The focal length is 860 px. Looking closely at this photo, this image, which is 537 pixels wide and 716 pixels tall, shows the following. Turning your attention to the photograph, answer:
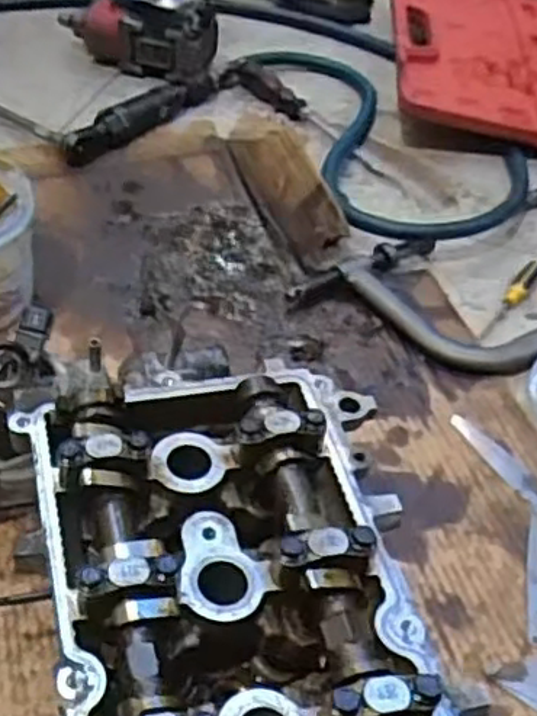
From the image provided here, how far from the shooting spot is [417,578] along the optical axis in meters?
0.57

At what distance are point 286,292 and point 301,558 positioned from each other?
0.38 metres

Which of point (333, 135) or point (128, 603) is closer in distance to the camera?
point (128, 603)

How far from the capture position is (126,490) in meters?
0.43

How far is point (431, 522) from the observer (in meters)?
0.60

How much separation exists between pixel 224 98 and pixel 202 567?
26.74 inches

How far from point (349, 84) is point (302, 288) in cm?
35.9

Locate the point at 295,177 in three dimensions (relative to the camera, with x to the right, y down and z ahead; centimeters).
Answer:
(2.0, -16.3, 82.3)

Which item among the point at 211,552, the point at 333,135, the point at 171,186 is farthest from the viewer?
the point at 333,135

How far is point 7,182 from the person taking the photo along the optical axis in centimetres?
69.4

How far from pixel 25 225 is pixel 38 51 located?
1.531ft

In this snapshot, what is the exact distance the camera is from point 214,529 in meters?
0.43

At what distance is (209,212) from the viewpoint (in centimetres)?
83.3

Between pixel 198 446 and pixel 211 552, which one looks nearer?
pixel 211 552

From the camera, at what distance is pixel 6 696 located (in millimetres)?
480

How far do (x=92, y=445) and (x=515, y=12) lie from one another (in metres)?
0.92

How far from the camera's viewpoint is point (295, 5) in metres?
1.13

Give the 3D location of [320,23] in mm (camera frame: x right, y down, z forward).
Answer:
(54, -404, 1111)

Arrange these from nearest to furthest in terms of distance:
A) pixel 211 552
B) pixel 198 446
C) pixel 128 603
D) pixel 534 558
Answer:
pixel 128 603, pixel 211 552, pixel 198 446, pixel 534 558

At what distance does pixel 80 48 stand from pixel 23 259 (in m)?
0.47

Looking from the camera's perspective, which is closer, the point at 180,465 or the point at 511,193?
the point at 180,465

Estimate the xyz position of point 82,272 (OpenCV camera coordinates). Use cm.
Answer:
(-16.9, -7.6, 76.1)

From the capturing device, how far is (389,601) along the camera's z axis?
1.370ft
